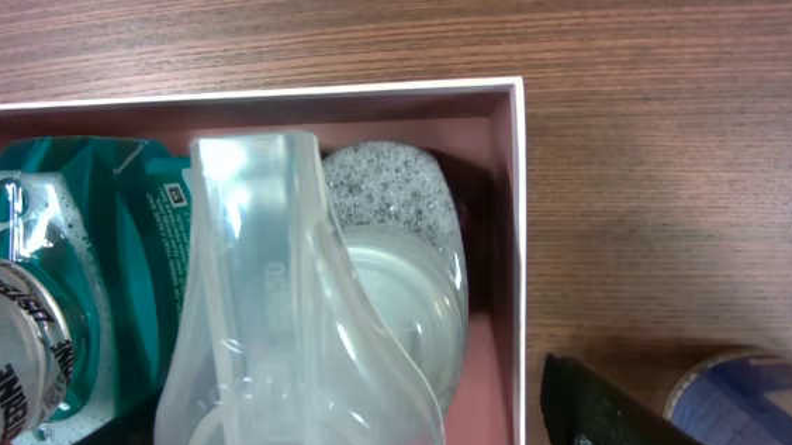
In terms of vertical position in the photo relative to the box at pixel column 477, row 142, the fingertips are further down.
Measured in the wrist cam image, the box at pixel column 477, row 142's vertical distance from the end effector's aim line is 0.5 inches up.
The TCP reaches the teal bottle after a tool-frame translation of 2.5 inches to the left, 1.3 inches up and 0.3 inches forward.
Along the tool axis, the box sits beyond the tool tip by 5.0 inches.
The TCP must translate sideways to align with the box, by 1.4 inches to the right.
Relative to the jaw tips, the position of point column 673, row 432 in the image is lower.
